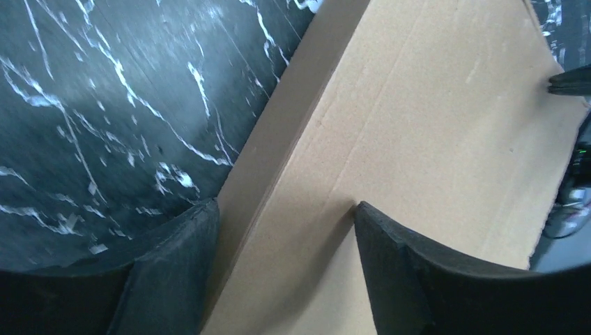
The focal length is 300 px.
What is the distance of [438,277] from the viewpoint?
6.7 cm

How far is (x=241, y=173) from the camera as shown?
0.16 m

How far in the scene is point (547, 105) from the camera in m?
0.23

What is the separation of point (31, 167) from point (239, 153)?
0.10 m

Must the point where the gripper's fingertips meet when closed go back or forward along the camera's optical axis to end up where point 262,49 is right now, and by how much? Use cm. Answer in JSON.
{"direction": "forward", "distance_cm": 2.4}

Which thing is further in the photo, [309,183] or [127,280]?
[309,183]

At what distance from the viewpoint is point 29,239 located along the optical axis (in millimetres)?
133

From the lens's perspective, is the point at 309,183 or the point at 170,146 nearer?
the point at 309,183

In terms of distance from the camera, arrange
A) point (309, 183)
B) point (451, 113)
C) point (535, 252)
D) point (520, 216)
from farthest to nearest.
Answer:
point (535, 252)
point (520, 216)
point (451, 113)
point (309, 183)

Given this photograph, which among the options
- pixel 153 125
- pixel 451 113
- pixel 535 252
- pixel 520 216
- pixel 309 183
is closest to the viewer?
pixel 309 183

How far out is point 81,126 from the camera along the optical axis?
0.14 meters

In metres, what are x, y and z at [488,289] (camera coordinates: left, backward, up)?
(-0.033, -0.050, -0.020)

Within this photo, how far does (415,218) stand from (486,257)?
90mm

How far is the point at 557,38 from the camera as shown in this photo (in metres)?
0.35

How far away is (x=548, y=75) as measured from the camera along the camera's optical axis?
0.730ft

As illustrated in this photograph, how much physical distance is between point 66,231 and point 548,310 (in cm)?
17.2

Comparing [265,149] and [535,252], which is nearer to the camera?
[265,149]

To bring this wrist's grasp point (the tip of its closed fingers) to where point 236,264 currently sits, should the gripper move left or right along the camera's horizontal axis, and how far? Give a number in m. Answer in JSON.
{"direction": "left", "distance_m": 0.019}

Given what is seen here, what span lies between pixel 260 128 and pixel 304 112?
4.5 cm

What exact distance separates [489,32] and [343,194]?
140 mm

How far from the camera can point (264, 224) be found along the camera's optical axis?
122 millimetres

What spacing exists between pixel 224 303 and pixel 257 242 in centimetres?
2.7

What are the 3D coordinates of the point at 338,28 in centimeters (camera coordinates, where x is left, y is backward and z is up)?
(-2.3, -14.5, 6.8)

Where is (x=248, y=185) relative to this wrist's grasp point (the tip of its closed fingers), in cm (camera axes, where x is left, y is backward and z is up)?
(1.7, 0.8, 1.0)

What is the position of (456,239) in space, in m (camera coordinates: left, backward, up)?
(-0.108, -0.193, -0.044)

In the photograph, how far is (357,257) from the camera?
0.15 meters

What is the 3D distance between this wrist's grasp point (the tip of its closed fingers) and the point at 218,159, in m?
0.05
